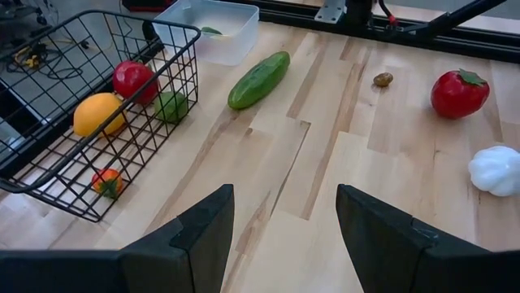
Q: In the unaltered camera image, is the garlic to the right or left of the gripper?
A: Right.
Q: To move the basket @ (44, 179) away from the middle of the image, do I slide it left or right?
A: Left.
Q: Suppose the garlic and the cucumber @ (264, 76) swapped positions. From the camera's view, which side of the garlic would the cucumber sit on, right or left?
A: Right.
Q: If this photo is mirrored horizontally, which side of the cucumber will the tomato @ (461, 89) be on, left or right?
A: Left.
